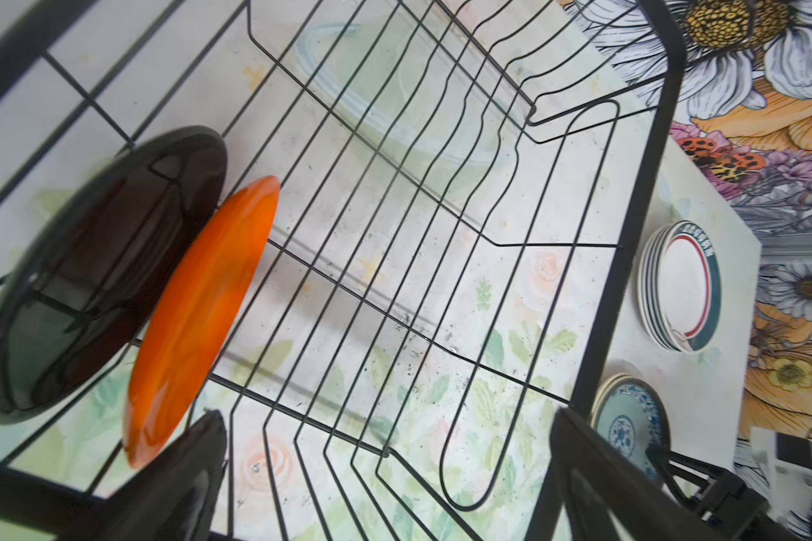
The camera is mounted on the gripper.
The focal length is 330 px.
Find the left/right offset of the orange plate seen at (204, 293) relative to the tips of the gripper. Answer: left 8.9 centimeters
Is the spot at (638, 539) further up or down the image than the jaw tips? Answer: down
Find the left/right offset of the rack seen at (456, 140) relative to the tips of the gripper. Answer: right 7.5 centimeters
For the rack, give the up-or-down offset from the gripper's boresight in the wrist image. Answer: up 2.1 centimeters
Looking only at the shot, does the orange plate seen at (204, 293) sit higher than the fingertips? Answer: yes
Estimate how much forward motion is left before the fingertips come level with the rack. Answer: about 30.1 centimeters
